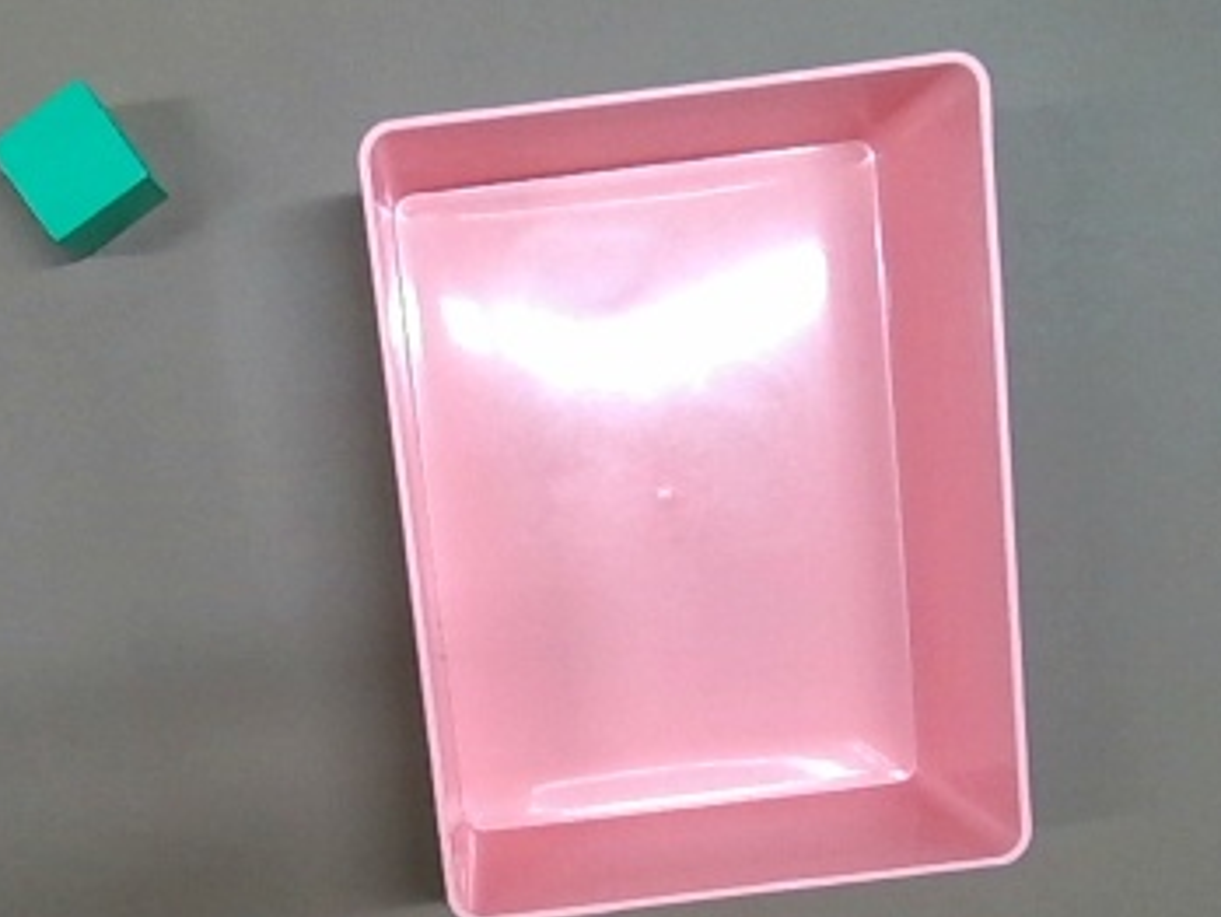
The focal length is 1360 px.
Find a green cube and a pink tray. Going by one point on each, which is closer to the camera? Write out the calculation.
Green cube: pixel (68, 159), depth ≈ 56.0 cm
Pink tray: pixel (697, 323), depth ≈ 61.8 cm
Compare the depths: 56.0 < 61.8
Answer: green cube
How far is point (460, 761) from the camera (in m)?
0.651
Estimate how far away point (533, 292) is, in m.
0.617
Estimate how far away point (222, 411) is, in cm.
62.8
